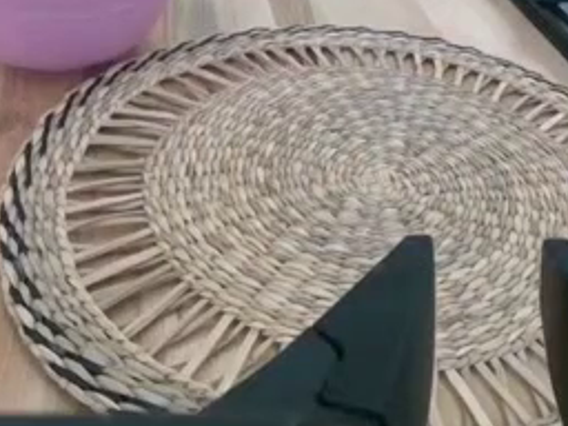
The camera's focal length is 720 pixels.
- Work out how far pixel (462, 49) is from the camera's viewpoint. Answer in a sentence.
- Pixel (462, 49) has a depth from the camera of 53.6 cm.
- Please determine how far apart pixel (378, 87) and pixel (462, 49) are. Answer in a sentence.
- Between pixel (378, 87) and pixel (462, 49), the distance is 9.7 cm.
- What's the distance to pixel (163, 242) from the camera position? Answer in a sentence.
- The camera is separated from pixel (163, 242) by 35.3 cm.
